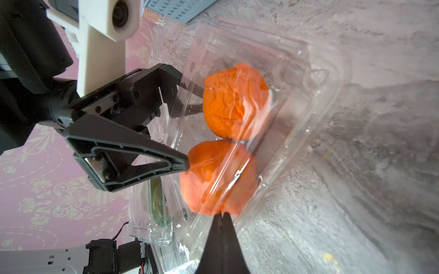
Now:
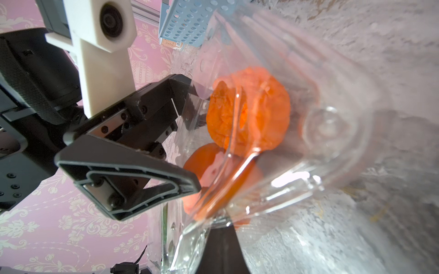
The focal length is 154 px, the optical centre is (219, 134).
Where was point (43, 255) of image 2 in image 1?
out of view
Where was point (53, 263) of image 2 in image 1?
[12, 249]
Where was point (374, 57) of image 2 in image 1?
[333, 40]
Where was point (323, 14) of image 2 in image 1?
[300, 2]
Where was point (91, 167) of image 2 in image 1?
moved
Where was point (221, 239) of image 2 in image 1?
on the gripper
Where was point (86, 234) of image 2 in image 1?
[52, 217]
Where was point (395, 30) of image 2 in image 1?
[348, 20]
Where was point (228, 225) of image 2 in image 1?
moved
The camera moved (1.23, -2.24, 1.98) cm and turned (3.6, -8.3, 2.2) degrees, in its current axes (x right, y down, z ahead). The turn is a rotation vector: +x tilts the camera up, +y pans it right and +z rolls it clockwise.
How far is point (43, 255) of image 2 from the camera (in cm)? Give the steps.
In image 1: out of view, so can't triangulate
Depth ≈ 55.6 cm
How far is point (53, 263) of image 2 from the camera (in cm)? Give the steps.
In image 1: (12, 249)
Lens distortion: small, but non-square pixels can throw off triangulation
Depth ≈ 56.9 cm
